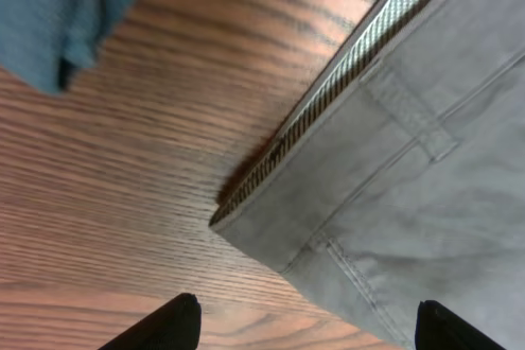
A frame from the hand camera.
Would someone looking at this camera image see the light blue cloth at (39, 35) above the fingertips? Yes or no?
Yes.

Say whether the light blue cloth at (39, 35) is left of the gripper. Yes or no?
Yes

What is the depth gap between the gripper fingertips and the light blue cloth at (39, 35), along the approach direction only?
0.8 inches ahead.

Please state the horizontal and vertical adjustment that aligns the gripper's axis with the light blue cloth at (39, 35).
The gripper should go 2.6 inches to the left and 2.7 inches up.

